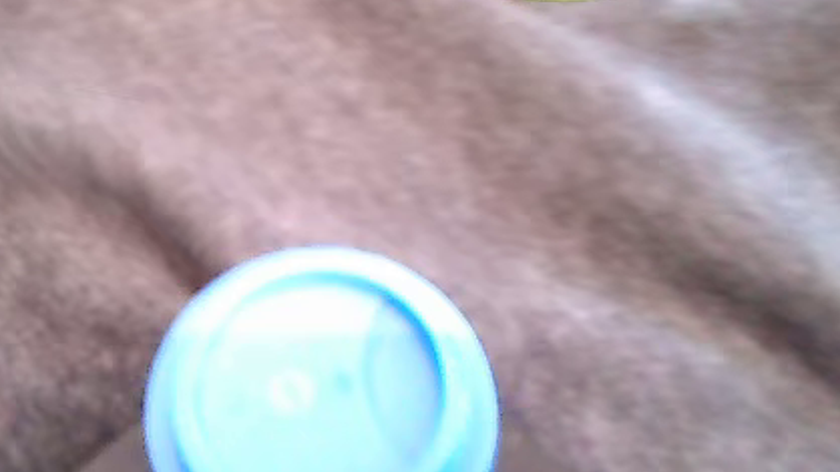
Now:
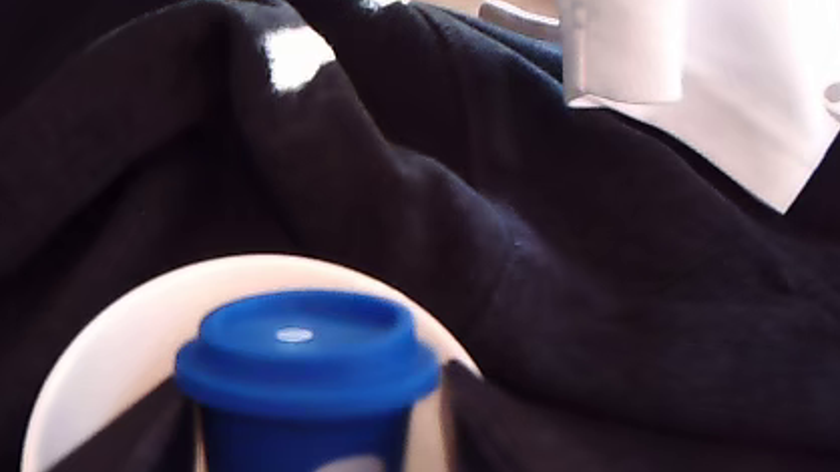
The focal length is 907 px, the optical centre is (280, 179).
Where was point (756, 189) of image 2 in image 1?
out of view
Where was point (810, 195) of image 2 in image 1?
out of view
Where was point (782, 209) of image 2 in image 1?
out of view
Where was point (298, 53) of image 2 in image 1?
out of view
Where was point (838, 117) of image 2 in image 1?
out of view
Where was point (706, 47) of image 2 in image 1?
out of view
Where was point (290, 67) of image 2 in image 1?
out of view
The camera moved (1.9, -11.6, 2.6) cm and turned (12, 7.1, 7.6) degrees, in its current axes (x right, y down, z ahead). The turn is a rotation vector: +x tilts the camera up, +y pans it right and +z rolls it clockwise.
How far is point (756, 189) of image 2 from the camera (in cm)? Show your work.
Match in image 1: out of view, so can't triangulate
Estimated depth ≈ 30.2 cm
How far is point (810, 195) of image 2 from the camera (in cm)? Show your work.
Match in image 1: out of view, so can't triangulate
Estimated depth ≈ 30.5 cm
